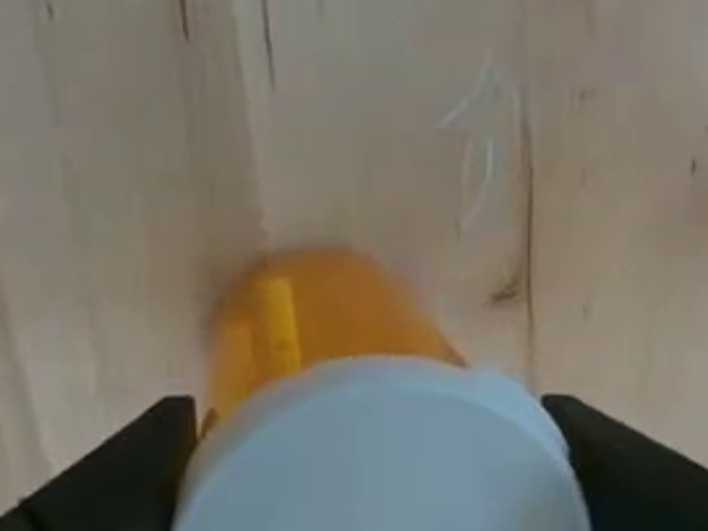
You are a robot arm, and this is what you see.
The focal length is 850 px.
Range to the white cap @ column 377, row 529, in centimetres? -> 8.4 cm
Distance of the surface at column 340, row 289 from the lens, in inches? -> 5.3 in
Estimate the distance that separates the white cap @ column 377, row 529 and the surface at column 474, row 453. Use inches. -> 0.5 in
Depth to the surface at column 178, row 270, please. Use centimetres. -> 14.4 cm
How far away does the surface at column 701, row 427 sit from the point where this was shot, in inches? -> 6.6 in
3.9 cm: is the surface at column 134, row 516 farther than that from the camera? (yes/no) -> yes
